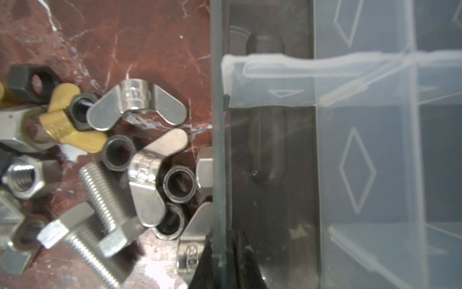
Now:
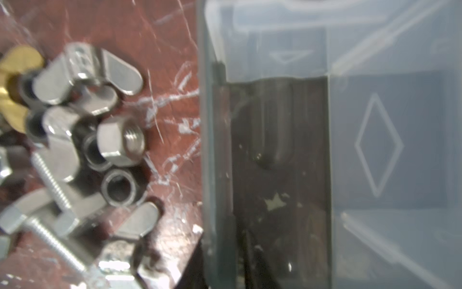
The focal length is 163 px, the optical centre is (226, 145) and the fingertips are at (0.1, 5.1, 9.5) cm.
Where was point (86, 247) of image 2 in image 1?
[120, 264]
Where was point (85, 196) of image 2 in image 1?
[128, 216]
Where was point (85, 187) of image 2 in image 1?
[127, 207]
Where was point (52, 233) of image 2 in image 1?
[91, 250]
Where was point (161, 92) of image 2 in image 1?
[200, 121]
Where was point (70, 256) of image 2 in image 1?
[106, 274]
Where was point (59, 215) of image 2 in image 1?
[103, 234]
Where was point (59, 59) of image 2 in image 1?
[114, 90]
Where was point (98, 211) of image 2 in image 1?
[138, 233]
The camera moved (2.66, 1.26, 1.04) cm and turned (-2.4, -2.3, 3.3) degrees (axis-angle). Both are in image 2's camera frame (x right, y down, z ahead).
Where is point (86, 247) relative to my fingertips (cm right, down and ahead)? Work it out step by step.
In image 1: (120, 264)
Lens distortion: small
With the camera's turn undone = (120, 264) rotated by (2.4, 2.3, -3.3) degrees = (138, 257)
Disparity in x = 138 - 86 = 52 px
Pixels from centre = 138 - 226 = -88 px
Depth = (focal length * move right - pixels from centre * move ahead) / disparity = (163 * 2.66 - (-88) * 1.04) / 52 = (433.58 - (-91.52)) / 52 = 525.1 / 52 = 10.1 cm
Right of the camera: about -8.8 cm
Down from the camera: about 5.9 cm
From the fingertips = (right, down, depth) - fingertips = (-8.8, 5.9, 10.1) - (0.1, 5.1, 9.5) = (-8.9, 0.8, 0.6) cm
Between the fingers? no
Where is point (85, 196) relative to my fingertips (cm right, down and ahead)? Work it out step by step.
In image 1: (128, 216)
Lens distortion: small
With the camera's turn undone = (128, 216) rotated by (2.4, 2.3, -3.3) degrees = (142, 212)
Disparity in x = 142 - 85 = 57 px
Pixels from centre = 142 - 226 = -84 px
Depth = (focal length * move right - pixels from centre * move ahead) / disparity = (163 * 2.66 - (-84) * 1.04) / 57 = (433.58 - (-87.36)) / 57 = 520.94 / 57 = 9.1 cm
Right of the camera: about -7.9 cm
Down from the camera: about 2.7 cm
From the fingertips = (right, down, depth) - fingertips = (-7.9, 2.7, 9.1) - (0.1, 5.1, 9.5) = (-8.0, -2.4, -0.4) cm
Between the fingers? no
